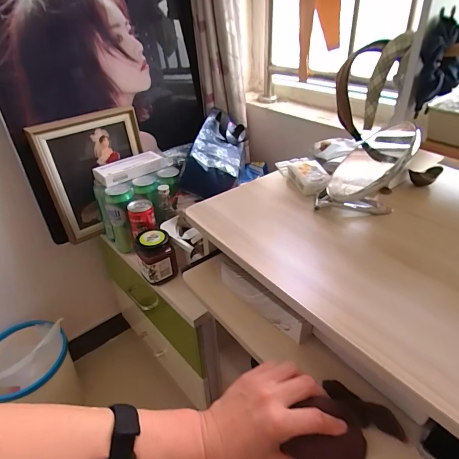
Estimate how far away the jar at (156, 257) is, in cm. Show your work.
Edge pixels: (149, 229), (163, 283)
True span ≈ 12.0 cm
Span in pixels = √((163 - 149)² + (283 - 229)²) = 56 px
Focal length ≈ 340 px
Distance = focal length · true span / span in pixels = 340 · 12.0 / 56 = 72.9 cm
